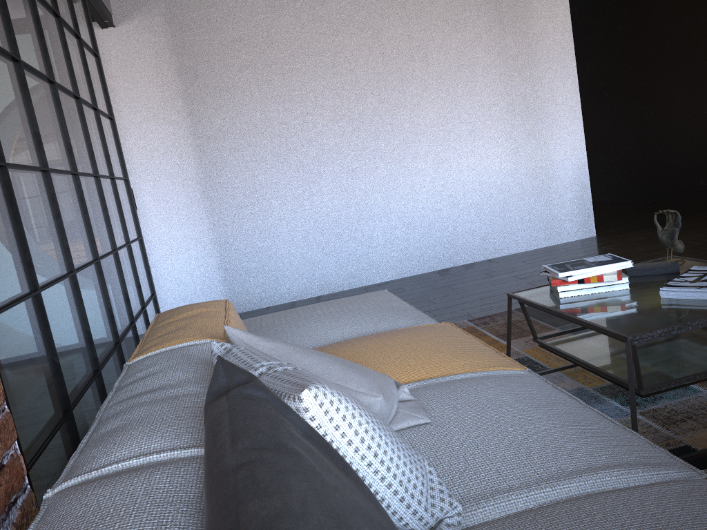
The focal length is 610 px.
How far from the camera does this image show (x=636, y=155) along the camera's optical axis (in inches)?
283

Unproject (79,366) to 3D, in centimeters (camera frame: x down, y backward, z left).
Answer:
(33, -208, 93)

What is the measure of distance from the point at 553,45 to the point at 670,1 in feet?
6.06

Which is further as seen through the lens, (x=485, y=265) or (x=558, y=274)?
(x=485, y=265)

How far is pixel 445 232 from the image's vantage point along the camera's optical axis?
5.37 meters

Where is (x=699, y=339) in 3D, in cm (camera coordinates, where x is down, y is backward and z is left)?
(25, -217, -123)

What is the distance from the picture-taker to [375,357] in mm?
1910

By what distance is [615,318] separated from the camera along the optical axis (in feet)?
6.21

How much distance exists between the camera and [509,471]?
112 cm

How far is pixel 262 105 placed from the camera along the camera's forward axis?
16.2 feet

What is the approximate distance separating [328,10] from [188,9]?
1099mm

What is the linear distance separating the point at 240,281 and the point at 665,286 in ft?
11.9

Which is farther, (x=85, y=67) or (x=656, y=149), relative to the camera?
(x=656, y=149)

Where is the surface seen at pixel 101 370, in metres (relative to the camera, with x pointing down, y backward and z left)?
(0.39, -2.35, 0.97)

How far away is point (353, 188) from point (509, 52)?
5.91 feet

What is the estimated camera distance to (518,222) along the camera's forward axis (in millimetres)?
5496

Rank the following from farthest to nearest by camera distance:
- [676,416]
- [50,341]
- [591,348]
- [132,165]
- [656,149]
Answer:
1. [656,149]
2. [132,165]
3. [591,348]
4. [676,416]
5. [50,341]

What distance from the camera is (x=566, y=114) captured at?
5461mm

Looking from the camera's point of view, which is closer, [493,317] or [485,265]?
[493,317]

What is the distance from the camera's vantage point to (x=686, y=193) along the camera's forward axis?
6530 millimetres

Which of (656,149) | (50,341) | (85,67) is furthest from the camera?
(656,149)

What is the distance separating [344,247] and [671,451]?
3.61 metres

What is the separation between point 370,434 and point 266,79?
445 centimetres
